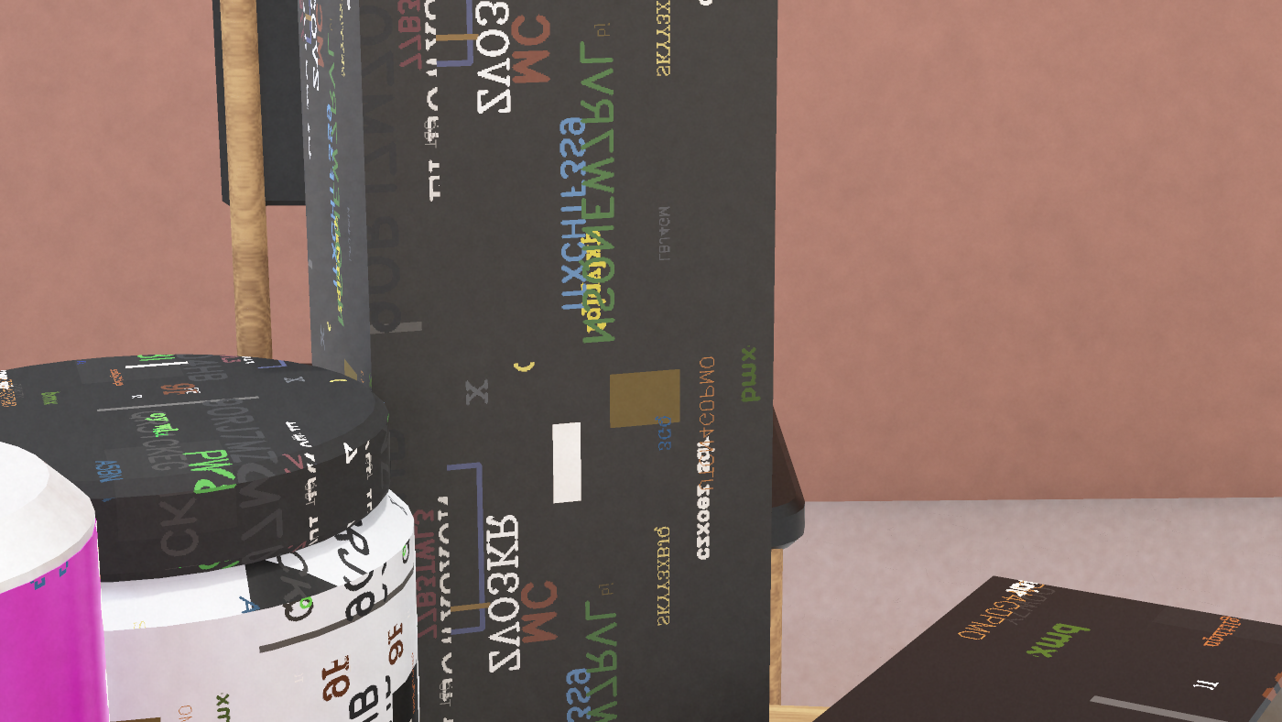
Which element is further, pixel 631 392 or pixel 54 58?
pixel 54 58

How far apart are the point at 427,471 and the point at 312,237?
0.219ft

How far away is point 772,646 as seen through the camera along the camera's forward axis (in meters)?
1.353

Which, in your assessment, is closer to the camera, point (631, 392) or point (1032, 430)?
point (631, 392)

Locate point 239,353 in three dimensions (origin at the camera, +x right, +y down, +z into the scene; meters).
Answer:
(-0.322, -0.006, 1.692)

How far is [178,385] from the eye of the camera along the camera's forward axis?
1.131ft

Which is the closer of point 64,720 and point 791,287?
point 64,720

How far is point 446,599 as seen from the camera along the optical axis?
1.212 feet

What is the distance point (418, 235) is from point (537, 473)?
0.048 metres

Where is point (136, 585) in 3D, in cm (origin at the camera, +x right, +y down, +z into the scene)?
(-7.1, 3.2, 29.6)

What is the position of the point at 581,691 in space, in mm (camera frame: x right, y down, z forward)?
(-11, 60, 381)

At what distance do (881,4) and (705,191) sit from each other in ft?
7.967

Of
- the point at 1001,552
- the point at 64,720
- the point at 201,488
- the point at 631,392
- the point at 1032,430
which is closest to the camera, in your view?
the point at 64,720

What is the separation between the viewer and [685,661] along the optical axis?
386mm

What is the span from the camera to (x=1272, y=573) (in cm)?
259.9

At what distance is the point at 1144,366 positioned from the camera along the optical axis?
2.859 m

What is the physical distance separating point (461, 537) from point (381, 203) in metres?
0.061

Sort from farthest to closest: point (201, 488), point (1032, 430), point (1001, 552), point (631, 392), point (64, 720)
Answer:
point (1032, 430), point (1001, 552), point (631, 392), point (201, 488), point (64, 720)

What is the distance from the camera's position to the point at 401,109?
1.141 feet

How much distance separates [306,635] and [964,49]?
253.3 centimetres

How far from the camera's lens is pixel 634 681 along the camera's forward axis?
1.260ft

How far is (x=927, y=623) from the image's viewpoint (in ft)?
7.980

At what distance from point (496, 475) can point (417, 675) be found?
42 millimetres
